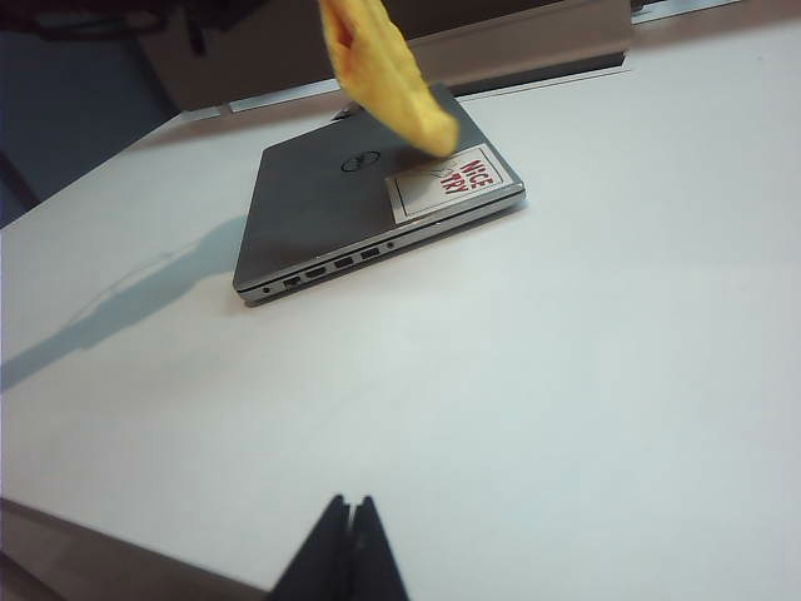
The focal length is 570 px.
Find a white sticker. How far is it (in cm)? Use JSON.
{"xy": [432, 187], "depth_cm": 45.2}
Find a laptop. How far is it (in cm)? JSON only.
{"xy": [346, 194], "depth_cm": 49.7}
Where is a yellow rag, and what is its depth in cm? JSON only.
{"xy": [373, 61], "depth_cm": 41.9}
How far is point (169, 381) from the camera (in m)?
0.388
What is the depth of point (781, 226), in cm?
31.5
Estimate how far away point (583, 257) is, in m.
0.350
